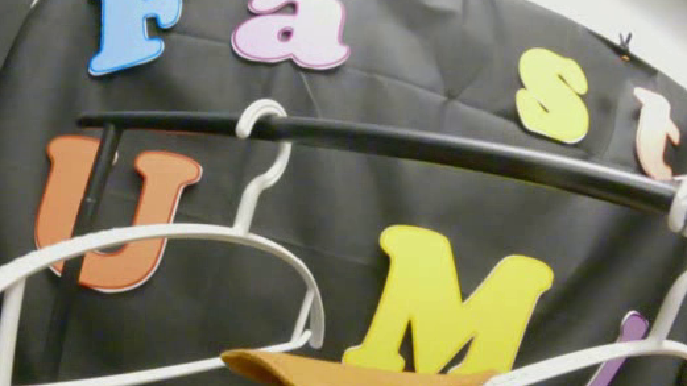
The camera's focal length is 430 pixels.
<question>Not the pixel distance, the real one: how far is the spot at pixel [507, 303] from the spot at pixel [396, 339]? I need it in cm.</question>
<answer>19.9 cm.</answer>
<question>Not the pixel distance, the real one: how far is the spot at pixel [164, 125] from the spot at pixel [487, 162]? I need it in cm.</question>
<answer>20.6 cm.</answer>
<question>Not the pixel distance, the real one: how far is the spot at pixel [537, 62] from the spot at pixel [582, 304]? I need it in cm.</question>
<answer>52.2 cm.</answer>
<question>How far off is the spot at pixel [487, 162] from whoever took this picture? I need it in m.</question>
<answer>0.183 m.</answer>
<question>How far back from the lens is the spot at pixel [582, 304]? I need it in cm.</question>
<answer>66.4 cm.</answer>
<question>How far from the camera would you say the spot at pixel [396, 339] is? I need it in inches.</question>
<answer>24.6 in.</answer>
